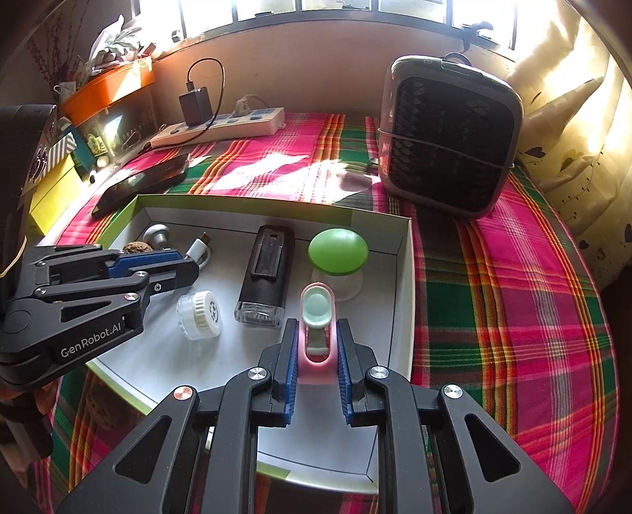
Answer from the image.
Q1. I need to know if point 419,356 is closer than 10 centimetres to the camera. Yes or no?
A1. no

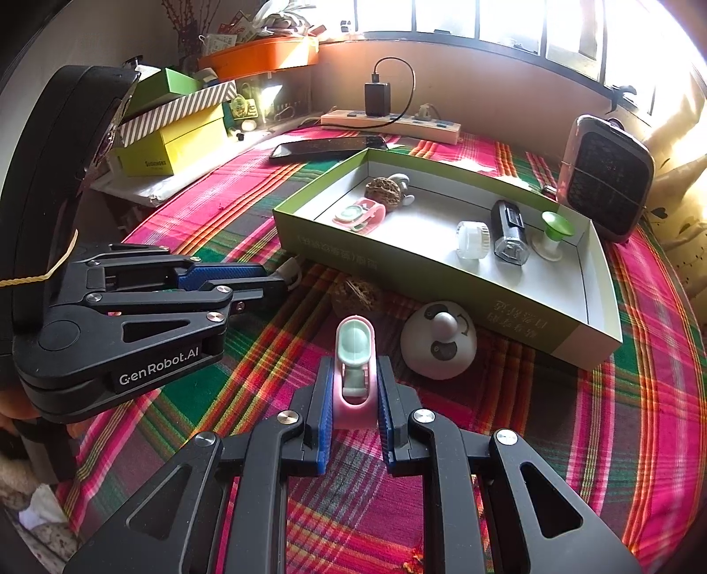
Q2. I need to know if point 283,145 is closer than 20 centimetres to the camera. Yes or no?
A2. no

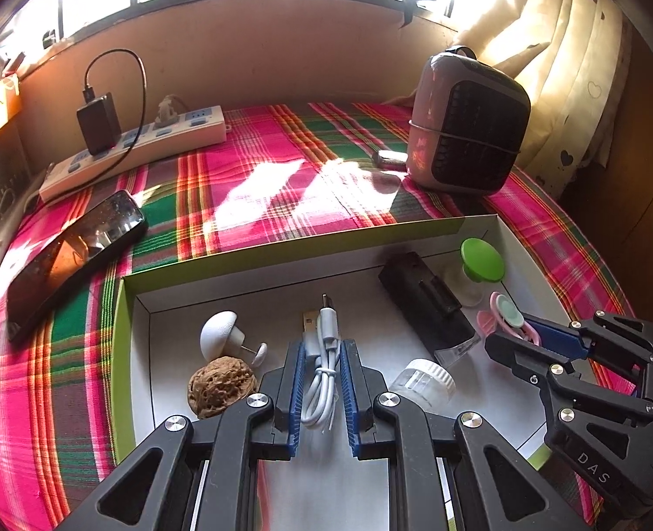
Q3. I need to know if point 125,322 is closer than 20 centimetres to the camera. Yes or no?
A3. yes

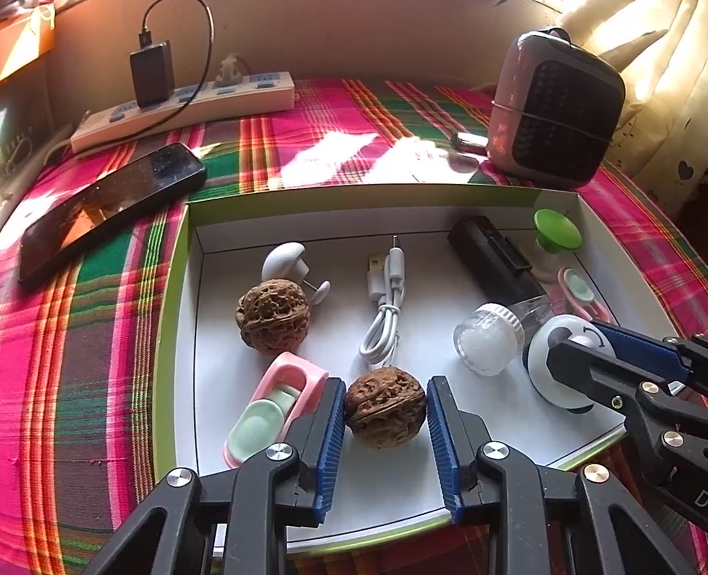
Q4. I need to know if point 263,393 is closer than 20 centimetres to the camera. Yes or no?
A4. yes

